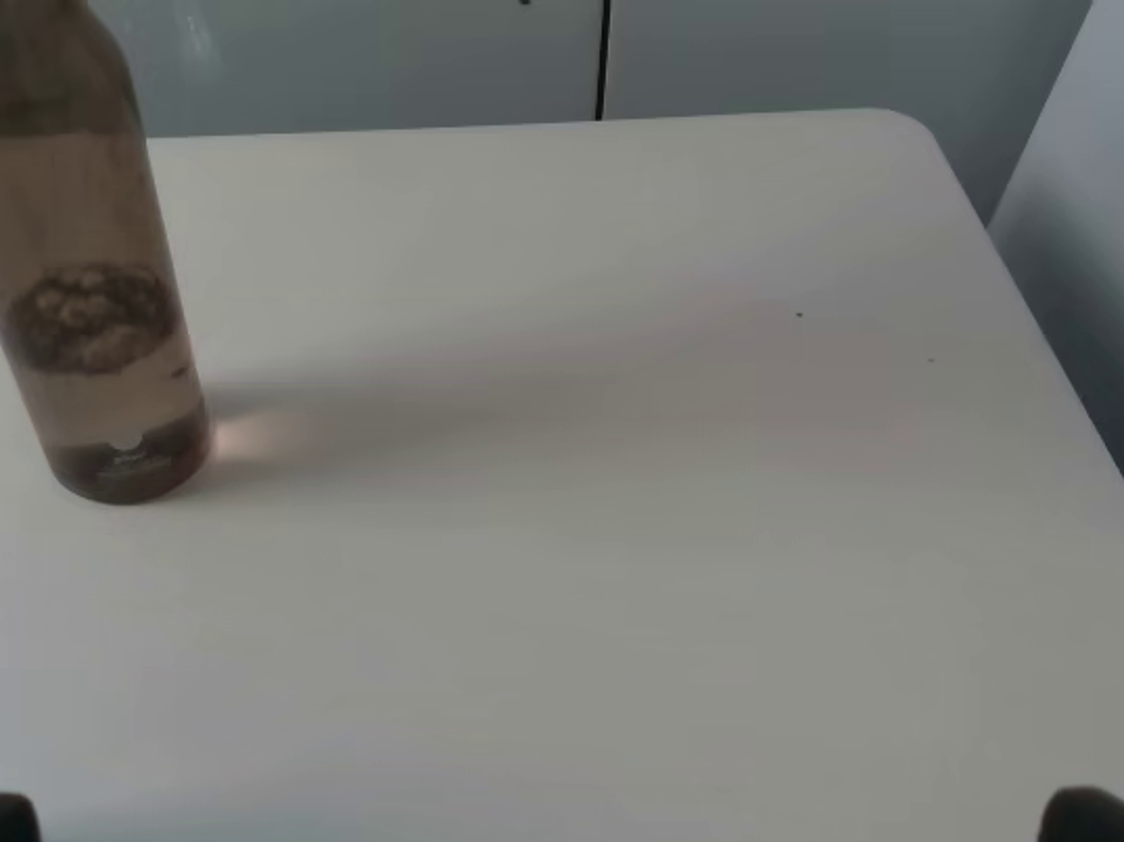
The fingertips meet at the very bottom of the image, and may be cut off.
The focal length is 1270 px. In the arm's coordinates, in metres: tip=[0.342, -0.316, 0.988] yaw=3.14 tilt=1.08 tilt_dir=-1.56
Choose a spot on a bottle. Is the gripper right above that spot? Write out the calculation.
Bottle: at (17, 84)
Spot straight below the gripper: below the image
Error right in the image ≈ -0.124 m
Error up in the image ≈ 0.255 m
Image right, in the arm's axes = (cos(yaw), sin(yaw)) = (cos(3.14), sin(3.14)) = (-1.000, 0.002)
Image up, in the arm's axes = (-sin(yaw), cos(yaw)) = (-0.002, -1.000)
Move = error right × image right + error up × image up = -0.124 × (-1.000, 0.002) + 0.255 × (-0.002, -1.000) = (0.123, -0.255) m
Goal = tip + move = (0.342, -0.316) + (0.123, -0.255) = (0.465, -0.571) m
Distance to move = √(0.123² + (-0.255)²) = 0.283 m
Lined up (within 0.02 m)? 0.283 ≥ 0.02, so no
